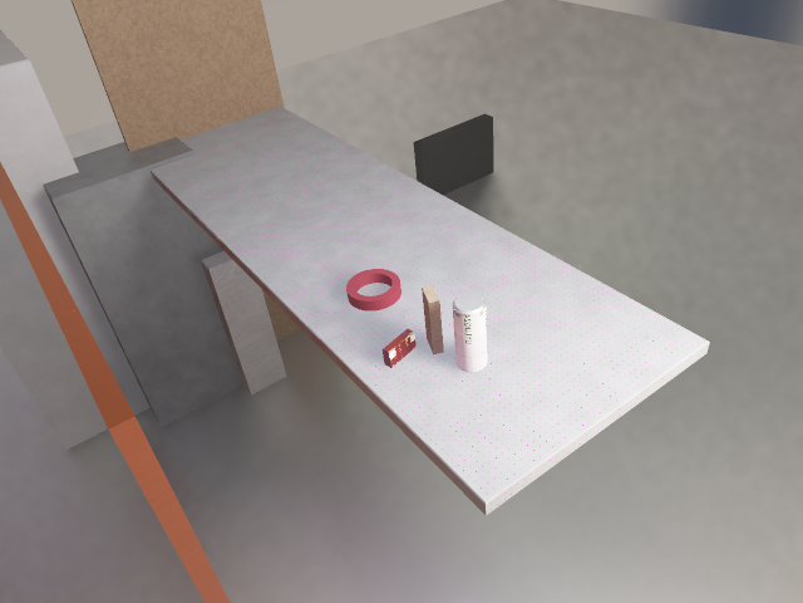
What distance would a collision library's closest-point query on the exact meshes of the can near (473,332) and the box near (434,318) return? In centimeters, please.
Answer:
3.0 cm
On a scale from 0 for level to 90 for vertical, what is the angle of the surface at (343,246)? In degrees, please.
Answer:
0 degrees
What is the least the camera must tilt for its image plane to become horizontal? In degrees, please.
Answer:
53 degrees
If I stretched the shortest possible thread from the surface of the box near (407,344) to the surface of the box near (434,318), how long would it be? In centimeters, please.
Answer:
2.4 cm
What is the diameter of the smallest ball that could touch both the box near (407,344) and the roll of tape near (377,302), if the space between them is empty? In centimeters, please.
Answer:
11.8 cm
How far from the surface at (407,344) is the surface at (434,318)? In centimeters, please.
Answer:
7.9 cm
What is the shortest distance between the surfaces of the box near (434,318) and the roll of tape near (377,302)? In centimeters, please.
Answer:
12.5 cm
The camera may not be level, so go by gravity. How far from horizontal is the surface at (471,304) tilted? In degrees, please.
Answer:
2 degrees
